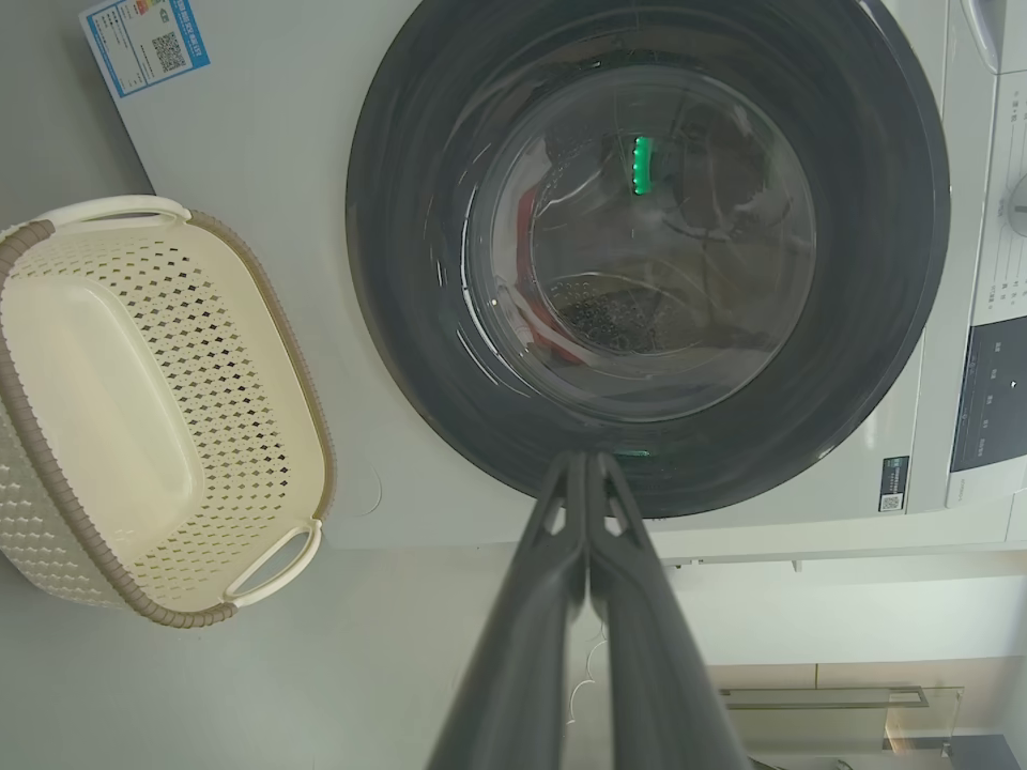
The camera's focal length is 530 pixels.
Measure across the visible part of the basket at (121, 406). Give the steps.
Real size: about 25.4 cm
Opposite edges: (22, 226), (234, 612)
Apparent size = sqrt((234 - 22)^2 + (612 - 226)^2) = 440 px
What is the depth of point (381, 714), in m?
0.731
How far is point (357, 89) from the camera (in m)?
0.372
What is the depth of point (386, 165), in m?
0.356
